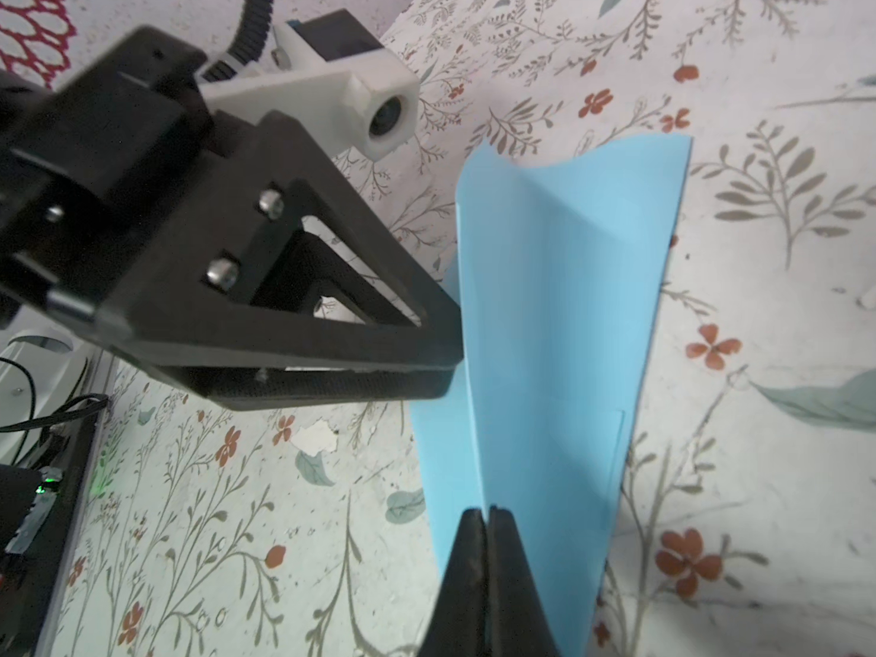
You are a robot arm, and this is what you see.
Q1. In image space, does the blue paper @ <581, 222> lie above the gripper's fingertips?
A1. yes

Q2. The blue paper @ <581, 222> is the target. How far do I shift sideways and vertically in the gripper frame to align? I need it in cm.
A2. right 3.7, up 4.6

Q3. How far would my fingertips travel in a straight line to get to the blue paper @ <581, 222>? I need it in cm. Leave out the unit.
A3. 10.4

